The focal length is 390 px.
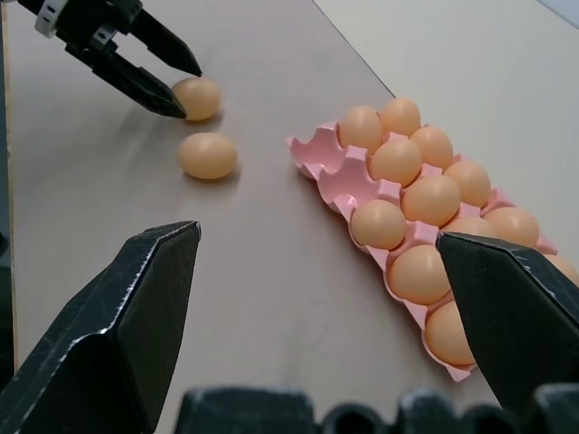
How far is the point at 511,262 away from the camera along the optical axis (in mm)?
72

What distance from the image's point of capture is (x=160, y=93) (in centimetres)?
33.8

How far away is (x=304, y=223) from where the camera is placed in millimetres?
323

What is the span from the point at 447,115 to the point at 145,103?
0.32 m

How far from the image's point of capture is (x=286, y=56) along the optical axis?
1.542 feet

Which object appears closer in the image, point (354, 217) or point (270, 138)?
point (354, 217)

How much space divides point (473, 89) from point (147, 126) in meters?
0.38

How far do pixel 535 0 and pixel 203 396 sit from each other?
2.732ft

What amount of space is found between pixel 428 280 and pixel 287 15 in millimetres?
431

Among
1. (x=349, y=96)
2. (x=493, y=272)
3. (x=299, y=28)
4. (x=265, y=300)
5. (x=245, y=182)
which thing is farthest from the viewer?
(x=299, y=28)

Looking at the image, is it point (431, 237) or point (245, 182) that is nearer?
point (431, 237)

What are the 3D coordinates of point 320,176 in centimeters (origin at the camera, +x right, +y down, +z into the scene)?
(2.4, -3.2, 31.3)

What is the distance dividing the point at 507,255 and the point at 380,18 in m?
0.57

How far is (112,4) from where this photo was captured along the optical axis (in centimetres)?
30.6

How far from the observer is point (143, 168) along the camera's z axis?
1.114ft

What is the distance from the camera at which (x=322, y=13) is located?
1.792 feet

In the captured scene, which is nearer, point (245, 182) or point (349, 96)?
point (245, 182)

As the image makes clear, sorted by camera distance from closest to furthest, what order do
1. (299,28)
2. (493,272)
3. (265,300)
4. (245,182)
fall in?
(493,272) < (265,300) < (245,182) < (299,28)

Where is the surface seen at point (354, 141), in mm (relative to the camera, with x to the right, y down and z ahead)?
(57, -66, 344)

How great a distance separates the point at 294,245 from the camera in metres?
0.31

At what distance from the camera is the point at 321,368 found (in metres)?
0.26

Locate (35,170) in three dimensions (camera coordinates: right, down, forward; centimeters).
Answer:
(-21.4, -3.9, 32.8)
